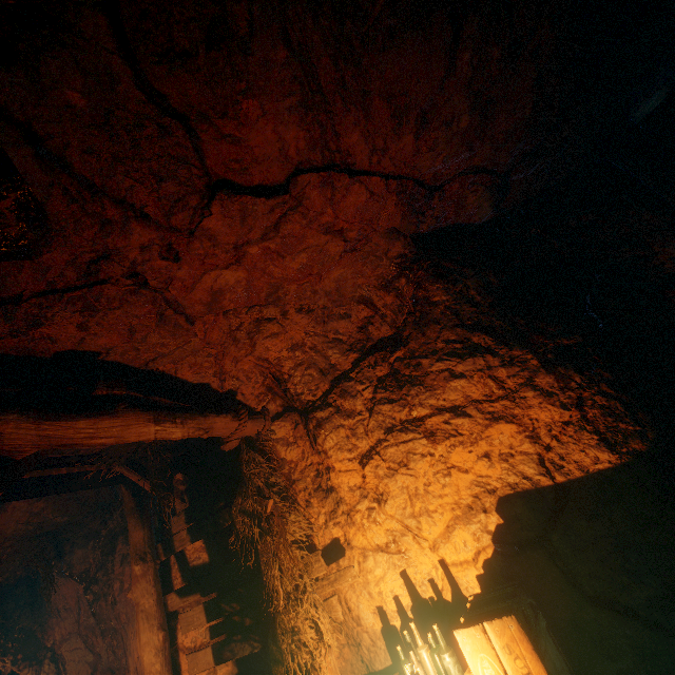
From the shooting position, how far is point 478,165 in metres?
3.22

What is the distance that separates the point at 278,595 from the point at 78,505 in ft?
15.2

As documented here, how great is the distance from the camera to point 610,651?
2959mm

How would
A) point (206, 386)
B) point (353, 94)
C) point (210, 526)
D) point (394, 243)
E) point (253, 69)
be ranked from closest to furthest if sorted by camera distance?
point (253, 69) < point (353, 94) < point (394, 243) < point (206, 386) < point (210, 526)

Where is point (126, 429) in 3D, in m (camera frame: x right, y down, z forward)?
(-1.91, 0.83, 3.04)

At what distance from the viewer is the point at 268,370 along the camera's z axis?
4.48 metres

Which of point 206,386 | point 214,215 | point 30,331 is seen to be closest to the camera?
point 214,215

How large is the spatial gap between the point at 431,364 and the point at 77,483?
5180 mm

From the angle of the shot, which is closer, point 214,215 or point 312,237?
point 214,215

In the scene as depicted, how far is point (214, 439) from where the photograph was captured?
4.97 meters

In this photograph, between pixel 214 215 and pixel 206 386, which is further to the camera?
pixel 206 386

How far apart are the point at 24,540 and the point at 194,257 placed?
256 inches

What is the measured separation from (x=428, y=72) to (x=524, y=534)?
4269 mm

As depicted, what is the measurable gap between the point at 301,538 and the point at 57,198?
4.07 meters

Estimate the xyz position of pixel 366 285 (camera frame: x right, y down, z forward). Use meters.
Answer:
(0.37, -0.66, 4.25)

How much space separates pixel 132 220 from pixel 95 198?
24cm

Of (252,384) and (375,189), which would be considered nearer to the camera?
(375,189)

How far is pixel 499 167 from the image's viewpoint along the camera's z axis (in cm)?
336

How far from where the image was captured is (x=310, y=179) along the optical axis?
2.50m

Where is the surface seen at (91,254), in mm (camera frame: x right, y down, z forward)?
(-1756, -590, 2406)

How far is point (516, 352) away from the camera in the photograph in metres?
3.71

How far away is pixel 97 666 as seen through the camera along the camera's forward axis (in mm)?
5984

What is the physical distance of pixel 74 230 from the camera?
2.20 m
